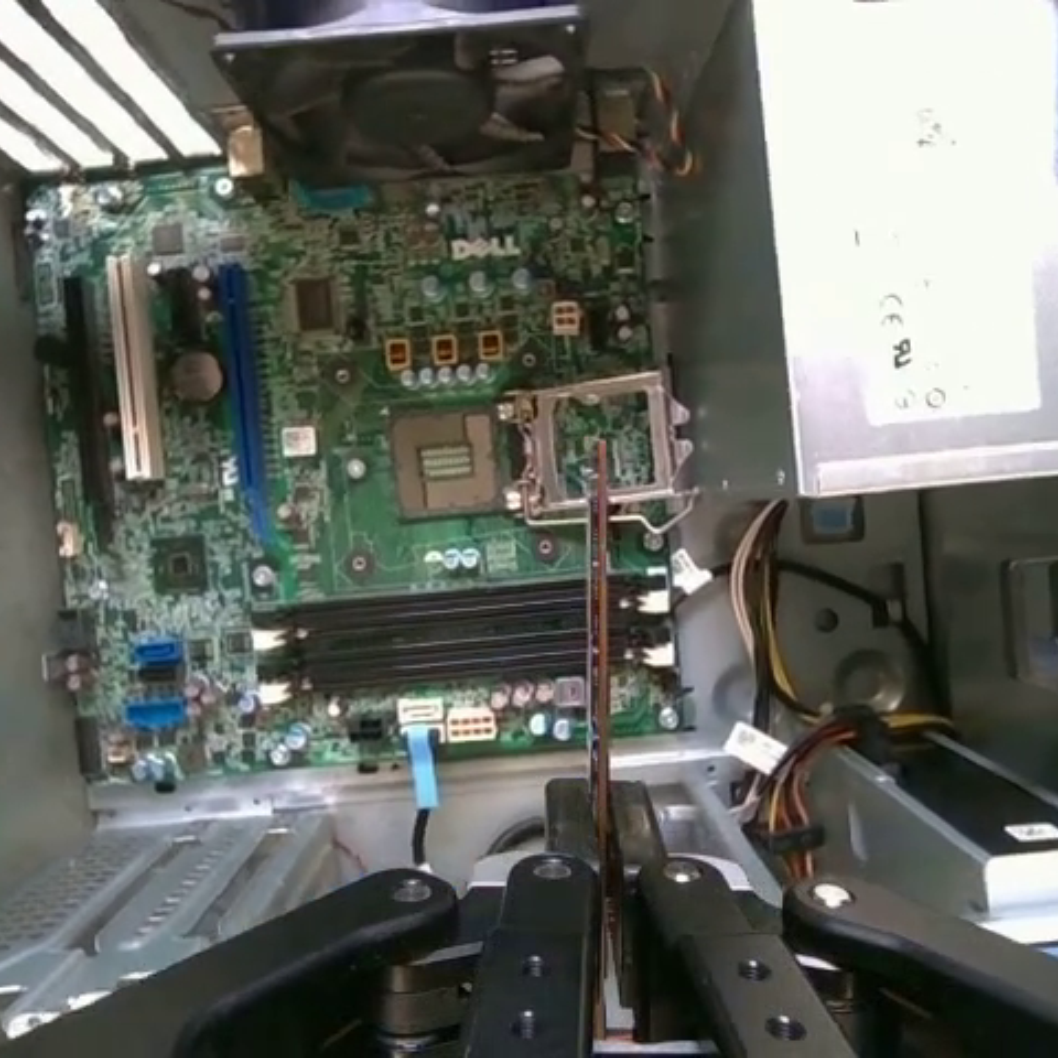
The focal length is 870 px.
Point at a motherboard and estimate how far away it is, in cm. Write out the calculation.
Pixel: (331, 406)
Endpoints: (55, 482), (685, 456)
Size in pixels = √((685 - 55)² + (482 - 456)²) = 631 px
True size ≈ 25.0 cm
Distance from the camera = focal length × true size / size in pixels = 870 × 25.0 / 631 = 34.5 cm
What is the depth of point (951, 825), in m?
0.236
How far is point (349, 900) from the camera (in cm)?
10.5
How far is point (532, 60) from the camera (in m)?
0.225
